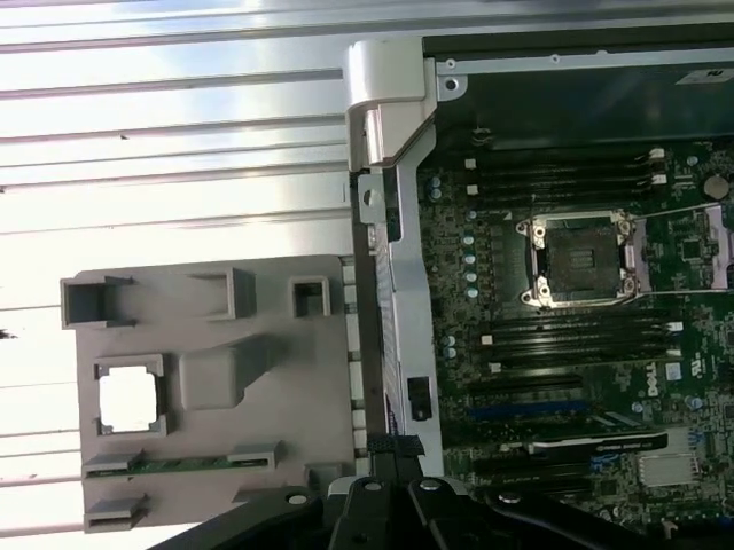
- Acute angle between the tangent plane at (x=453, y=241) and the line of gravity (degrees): 87
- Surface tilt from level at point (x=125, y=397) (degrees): 2
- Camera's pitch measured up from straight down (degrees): 4
